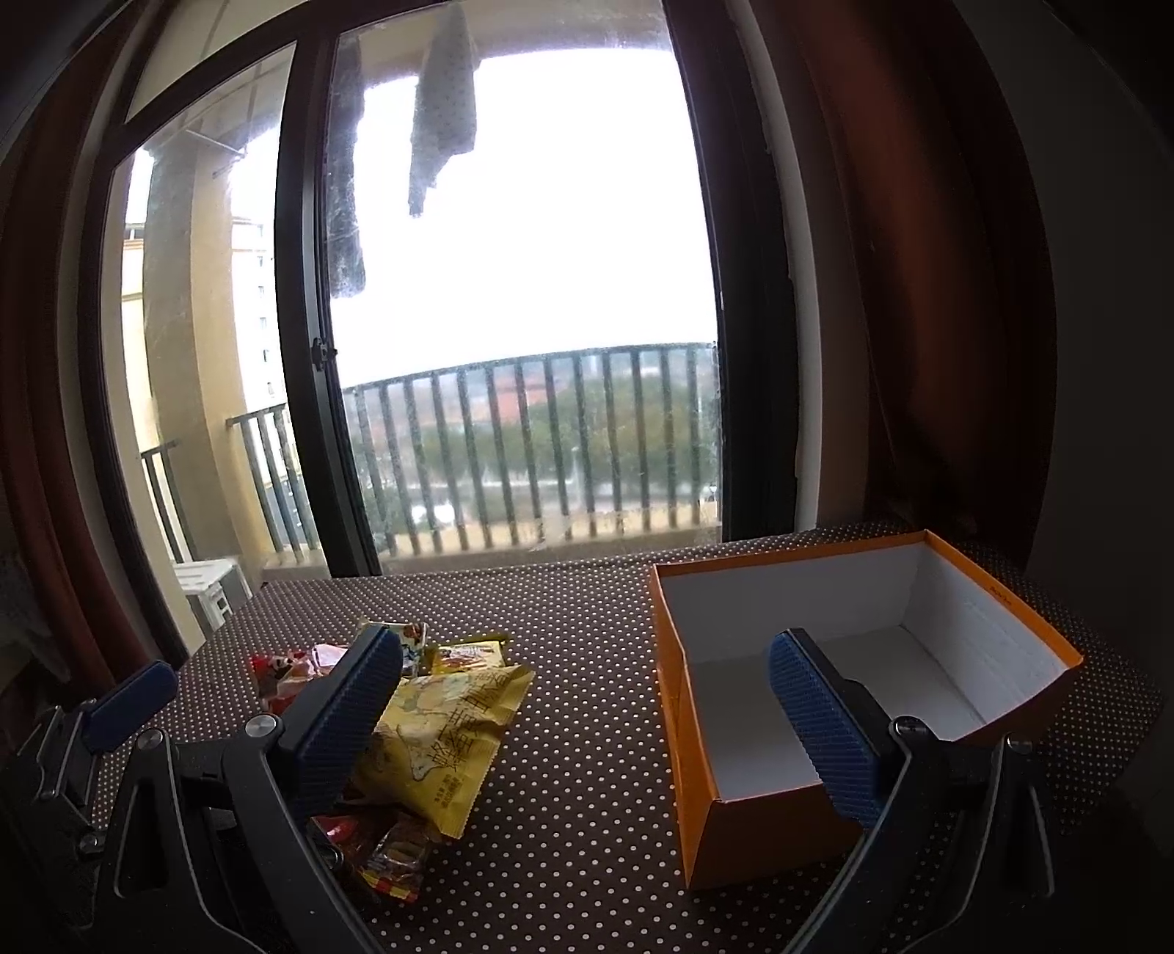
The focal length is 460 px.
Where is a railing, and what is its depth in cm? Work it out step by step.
Position in the image: (569, 445)
Endpoints: (527, 357), (546, 543)
Size in pixels = √((546 − 527)² + (543 − 357)²) = 187 px
True size ≈ 34.6 cm
Depth = focal length × true size ÷ size in pixels = 460 × 34.6 ÷ 187 = 85.1 cm
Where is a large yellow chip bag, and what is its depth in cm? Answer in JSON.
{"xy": [434, 743], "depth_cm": 22.5}
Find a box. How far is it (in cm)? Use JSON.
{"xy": [907, 617], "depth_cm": 38.3}
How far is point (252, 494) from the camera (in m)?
2.064
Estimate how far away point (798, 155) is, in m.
0.443
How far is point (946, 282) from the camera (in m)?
0.410
